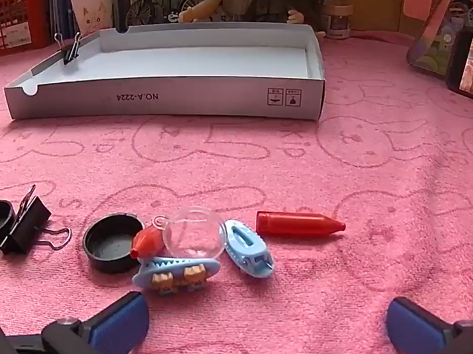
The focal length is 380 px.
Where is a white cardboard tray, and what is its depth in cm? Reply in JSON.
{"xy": [173, 81], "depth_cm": 27.9}
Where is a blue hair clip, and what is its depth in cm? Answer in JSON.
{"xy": [245, 247], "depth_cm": 17.0}
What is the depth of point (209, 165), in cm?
24.6
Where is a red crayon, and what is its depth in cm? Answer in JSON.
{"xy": [299, 224], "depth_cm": 19.1}
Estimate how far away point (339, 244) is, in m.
0.191
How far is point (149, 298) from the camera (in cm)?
16.2
